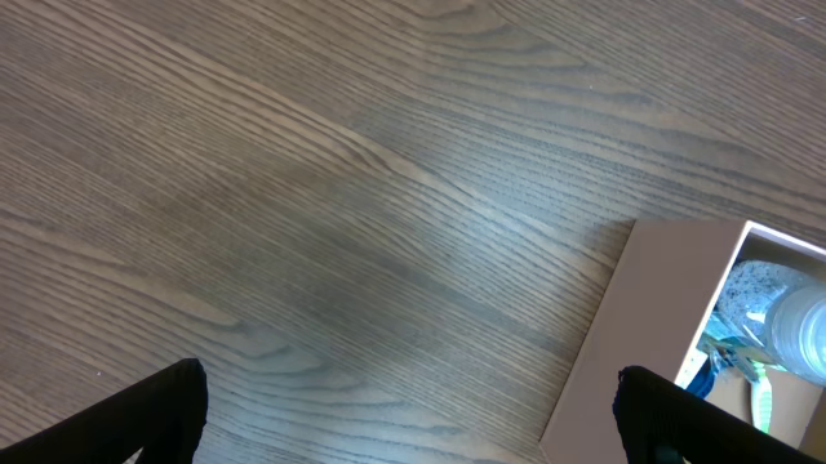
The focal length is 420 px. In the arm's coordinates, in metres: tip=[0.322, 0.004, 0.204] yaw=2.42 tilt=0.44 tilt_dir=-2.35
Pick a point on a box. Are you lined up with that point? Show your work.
Box: pixel (680, 253)
Going straight down, the gripper lands at: (404, 274)
Gap right in the picture ~ 0.159 m
Gap up in the picture ~ 0.023 m
Picture right, in the arm's axes = (cos(yaw), sin(yaw)) = (cos(2.42), sin(2.42)) = (-0.751, 0.661)
Picture up, in the arm's axes = (-sin(yaw), cos(yaw)) = (-0.661, -0.751)
Move = gap right * picture right + gap up * picture up = 0.159 * (-0.751, 0.661) + 0.023 * (-0.661, -0.751) = (-0.135, 0.088) m
Goal = tip + move = (0.322, 0.004) + (-0.135, 0.088) = (0.187, 0.092) m
Length of the move = sqrt((-0.135)**2 + 0.088**2) = 0.161 m
Lined up (within 0.02 m)? 0.161 >= 0.02, so no
